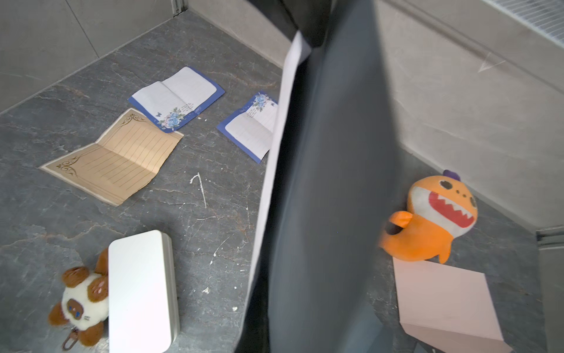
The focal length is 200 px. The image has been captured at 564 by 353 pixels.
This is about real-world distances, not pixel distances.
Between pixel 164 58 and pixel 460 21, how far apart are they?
611mm

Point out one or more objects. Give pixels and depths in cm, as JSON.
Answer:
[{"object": "paper", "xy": [254, 131], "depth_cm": 44.0}, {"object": "envelope", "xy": [444, 297], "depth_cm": 38.8}]

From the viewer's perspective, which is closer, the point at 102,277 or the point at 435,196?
the point at 102,277

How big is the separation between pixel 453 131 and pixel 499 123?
7.0 centimetres

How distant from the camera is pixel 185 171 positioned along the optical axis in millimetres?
384

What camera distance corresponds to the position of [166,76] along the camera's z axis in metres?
0.464

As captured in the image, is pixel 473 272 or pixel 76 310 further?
pixel 473 272

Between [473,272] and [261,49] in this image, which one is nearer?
[473,272]

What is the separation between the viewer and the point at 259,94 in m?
0.499

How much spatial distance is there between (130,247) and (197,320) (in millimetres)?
142

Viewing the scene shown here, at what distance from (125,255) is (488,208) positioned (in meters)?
0.795

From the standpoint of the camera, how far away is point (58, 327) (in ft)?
0.860

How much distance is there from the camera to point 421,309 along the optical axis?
1.212ft

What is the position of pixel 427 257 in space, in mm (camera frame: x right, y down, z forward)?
(286, 138, 361)

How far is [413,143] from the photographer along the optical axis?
0.538 metres

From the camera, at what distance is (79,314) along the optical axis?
246 mm

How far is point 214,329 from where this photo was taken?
0.298 metres

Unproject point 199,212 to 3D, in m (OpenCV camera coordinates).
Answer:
(-0.131, 0.060, 0.360)
